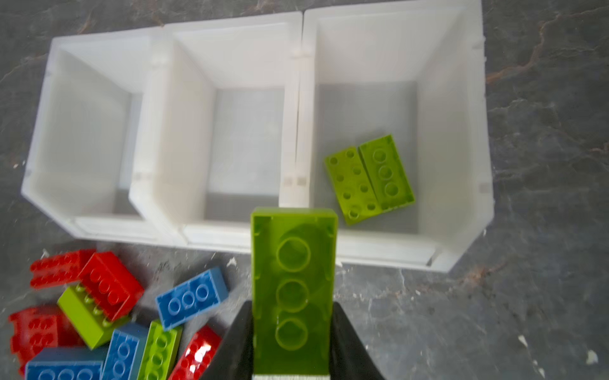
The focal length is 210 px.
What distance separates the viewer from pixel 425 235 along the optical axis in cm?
18.8

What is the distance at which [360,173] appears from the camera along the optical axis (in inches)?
7.51

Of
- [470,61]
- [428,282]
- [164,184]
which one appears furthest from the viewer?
[428,282]

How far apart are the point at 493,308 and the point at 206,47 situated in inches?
13.02

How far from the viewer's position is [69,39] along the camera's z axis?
20.0 cm

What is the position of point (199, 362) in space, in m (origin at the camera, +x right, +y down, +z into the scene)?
(-0.088, 0.155, 0.205)

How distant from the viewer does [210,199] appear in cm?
23.6

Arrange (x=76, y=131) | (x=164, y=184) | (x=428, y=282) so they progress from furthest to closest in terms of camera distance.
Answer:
(x=76, y=131) > (x=428, y=282) > (x=164, y=184)

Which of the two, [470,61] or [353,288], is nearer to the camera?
[470,61]

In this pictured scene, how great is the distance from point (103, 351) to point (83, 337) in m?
0.03

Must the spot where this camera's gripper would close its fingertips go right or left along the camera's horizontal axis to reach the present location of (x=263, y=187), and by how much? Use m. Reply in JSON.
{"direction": "left", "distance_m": 0.029}

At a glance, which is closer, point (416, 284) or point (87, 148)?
point (416, 284)

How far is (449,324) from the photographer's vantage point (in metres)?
0.19

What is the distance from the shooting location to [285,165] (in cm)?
15.0

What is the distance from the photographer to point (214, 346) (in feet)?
0.68

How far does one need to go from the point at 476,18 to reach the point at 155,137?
0.24 meters

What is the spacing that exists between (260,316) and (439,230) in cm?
15.7

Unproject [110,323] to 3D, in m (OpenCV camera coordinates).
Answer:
(-0.184, 0.128, 0.217)

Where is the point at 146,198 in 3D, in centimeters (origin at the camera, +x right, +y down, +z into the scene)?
(-11.1, 0.6, 16.4)

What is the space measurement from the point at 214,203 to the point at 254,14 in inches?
8.71

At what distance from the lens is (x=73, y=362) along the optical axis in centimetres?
20.9

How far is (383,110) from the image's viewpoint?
0.710 ft

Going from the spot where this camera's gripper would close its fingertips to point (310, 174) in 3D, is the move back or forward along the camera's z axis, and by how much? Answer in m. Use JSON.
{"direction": "forward", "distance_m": 0.052}

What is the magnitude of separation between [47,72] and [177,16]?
158mm

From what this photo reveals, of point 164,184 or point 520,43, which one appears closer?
point 164,184

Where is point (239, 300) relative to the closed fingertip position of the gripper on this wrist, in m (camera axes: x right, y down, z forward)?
(-0.053, 0.058, 0.129)

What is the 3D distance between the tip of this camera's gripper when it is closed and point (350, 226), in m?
0.13
